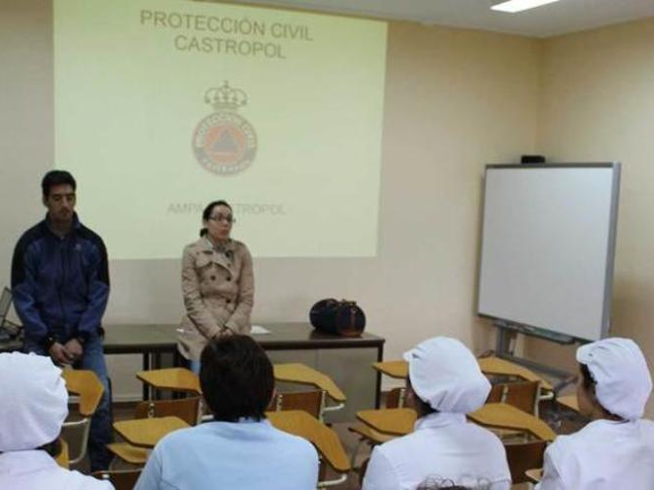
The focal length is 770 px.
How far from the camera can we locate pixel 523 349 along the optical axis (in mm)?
6656

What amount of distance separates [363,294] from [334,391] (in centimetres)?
233

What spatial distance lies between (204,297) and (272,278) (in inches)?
42.5

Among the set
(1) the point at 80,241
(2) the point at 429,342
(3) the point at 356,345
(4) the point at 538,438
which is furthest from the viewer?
(3) the point at 356,345

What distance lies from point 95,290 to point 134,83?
5.48ft

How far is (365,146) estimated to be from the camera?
5881 millimetres

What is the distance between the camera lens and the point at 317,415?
350 centimetres

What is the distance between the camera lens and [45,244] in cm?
398

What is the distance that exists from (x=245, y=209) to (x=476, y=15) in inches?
86.9

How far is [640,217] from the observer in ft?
18.1

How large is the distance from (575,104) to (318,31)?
2.12m

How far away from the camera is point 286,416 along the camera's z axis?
3.01 metres

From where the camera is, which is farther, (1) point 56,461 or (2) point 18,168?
(2) point 18,168

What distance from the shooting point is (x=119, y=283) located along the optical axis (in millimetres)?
5218

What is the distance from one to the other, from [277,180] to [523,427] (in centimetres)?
294

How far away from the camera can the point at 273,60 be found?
5.50m

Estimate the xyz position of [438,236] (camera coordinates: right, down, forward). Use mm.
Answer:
(899, -72, 6232)

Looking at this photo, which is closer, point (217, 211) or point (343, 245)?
point (217, 211)

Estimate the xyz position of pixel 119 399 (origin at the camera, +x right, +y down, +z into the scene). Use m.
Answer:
(-1.42, 1.06, 5.28)

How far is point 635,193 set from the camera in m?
5.55

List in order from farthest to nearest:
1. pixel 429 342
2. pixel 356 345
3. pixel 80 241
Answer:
1. pixel 356 345
2. pixel 80 241
3. pixel 429 342

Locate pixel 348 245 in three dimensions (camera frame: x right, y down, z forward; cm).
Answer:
(16, 1, 588)

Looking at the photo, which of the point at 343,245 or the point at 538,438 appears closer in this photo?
the point at 538,438
